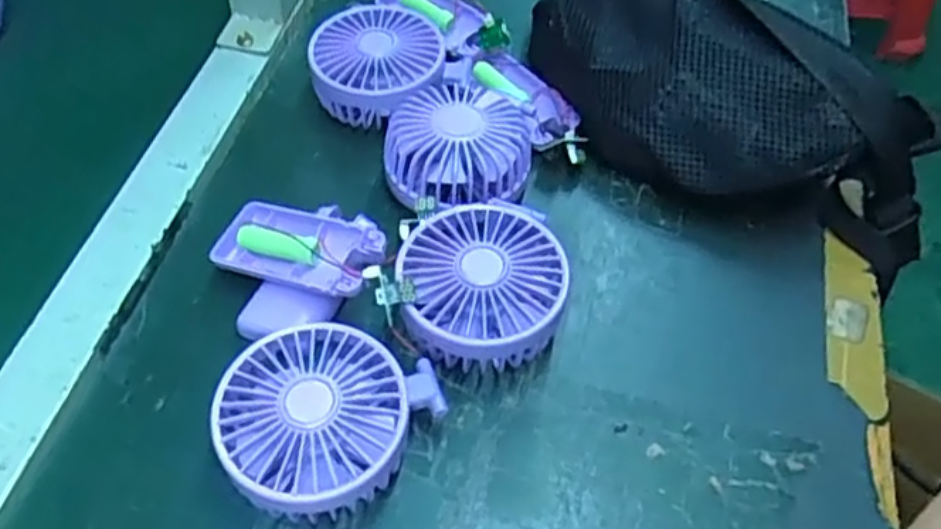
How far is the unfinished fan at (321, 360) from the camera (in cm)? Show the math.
Opposite edges: (307, 211), (303, 518)
Physical span ≈ 15.2 cm
Span in pixels = √((307 - 303)² + (518 - 211)²) = 307 px
Focal length ≈ 820 px
Distance = focal length × physical span / span in pixels = 820 × 15.2 / 307 = 40.6 cm
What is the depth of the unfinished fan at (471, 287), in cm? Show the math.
Opposite edges: (394, 278), (570, 278)
Physical span ≈ 9.2 cm
Span in pixels = 570 - 394 = 176 px
Distance = focal length × physical span / span in pixels = 820 × 9.2 / 176 = 42.9 cm
